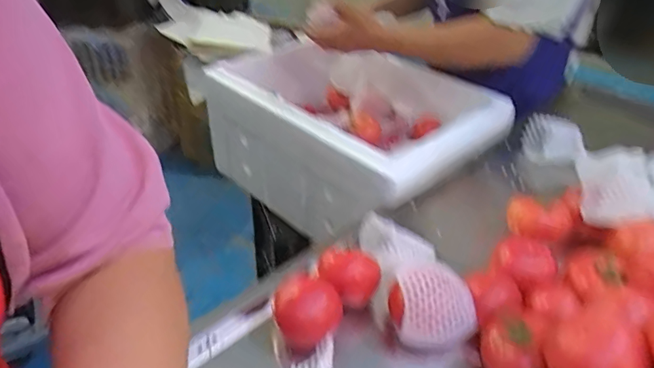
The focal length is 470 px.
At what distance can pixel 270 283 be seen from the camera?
0.572m

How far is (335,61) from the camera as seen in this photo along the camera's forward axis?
1.099 metres

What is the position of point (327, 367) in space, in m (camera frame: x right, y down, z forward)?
(0.000, 0.177, 0.457)

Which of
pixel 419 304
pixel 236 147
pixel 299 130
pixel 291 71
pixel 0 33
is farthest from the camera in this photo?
pixel 291 71

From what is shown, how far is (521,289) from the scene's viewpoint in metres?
0.521

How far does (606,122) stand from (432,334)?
844mm

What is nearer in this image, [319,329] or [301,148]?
[319,329]

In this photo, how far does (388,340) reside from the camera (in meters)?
0.537

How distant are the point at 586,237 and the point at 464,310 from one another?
24.4cm

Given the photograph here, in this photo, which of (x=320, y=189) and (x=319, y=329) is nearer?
(x=319, y=329)

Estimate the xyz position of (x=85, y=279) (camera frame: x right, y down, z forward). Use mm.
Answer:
(-154, 61, 302)

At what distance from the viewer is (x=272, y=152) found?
925 millimetres

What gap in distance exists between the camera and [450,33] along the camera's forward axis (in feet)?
3.429

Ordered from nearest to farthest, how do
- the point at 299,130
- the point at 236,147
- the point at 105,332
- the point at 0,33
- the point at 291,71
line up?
the point at 0,33, the point at 105,332, the point at 299,130, the point at 236,147, the point at 291,71

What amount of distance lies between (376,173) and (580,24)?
393 millimetres

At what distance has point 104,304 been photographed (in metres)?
0.302

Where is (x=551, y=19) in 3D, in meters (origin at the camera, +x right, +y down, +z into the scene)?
(0.369, -0.271, 0.780)

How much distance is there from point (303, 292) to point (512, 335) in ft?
0.674

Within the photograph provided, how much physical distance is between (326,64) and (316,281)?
2.427 ft

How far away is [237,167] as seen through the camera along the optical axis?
1.052m

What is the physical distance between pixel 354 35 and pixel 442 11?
26.8cm

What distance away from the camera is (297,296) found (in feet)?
1.596
